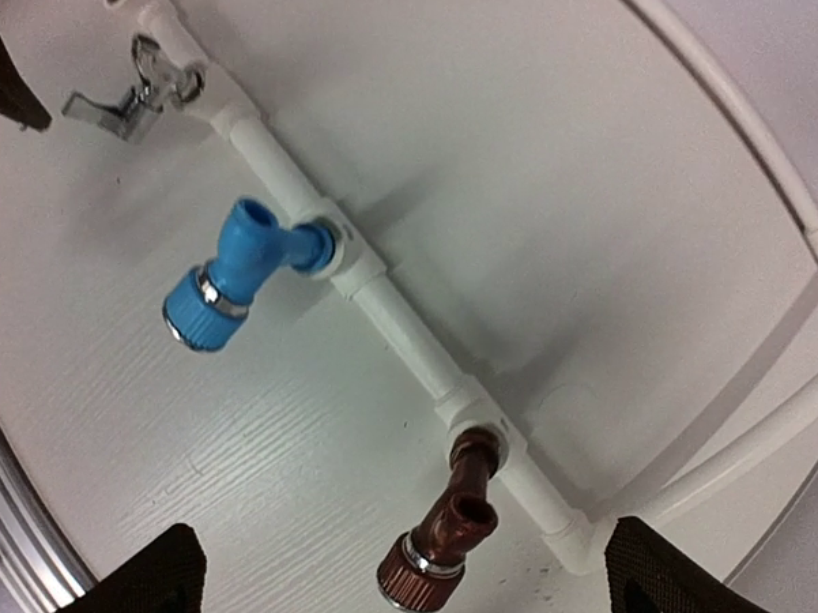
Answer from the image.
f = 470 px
Question: How far should you strafe to line up with the dark red-brown faucet seen at (419, 574)? Answer in a sentence.
Answer: The off-center distance of the dark red-brown faucet seen at (419, 574) from the gripper centerline is 4 mm to the right.

Question: Relative move from jaws to the grey faucet seen at (165, 83)? Answer in a sentence.
Answer: The arm brings its fingertips to the grey faucet seen at (165, 83) by translating the gripper 153 mm to the left, 110 mm up and 224 mm forward.

Question: up/down in my cam frame to face the dark red-brown faucet seen at (419, 574)
Answer in a sentence.
Answer: For the fingers to point right at the dark red-brown faucet seen at (419, 574), the wrist-cam view says move down.

Question: How far away does the dark red-brown faucet seen at (419, 574) sit from the point where this was shot? Answer in a sentence.
Answer: The distance from the camera to the dark red-brown faucet seen at (419, 574) comes out to 189 mm.

Question: Horizontally speaking, is the pipe seen at (692, 489) right of the tool tip? True or false?
Answer: True.

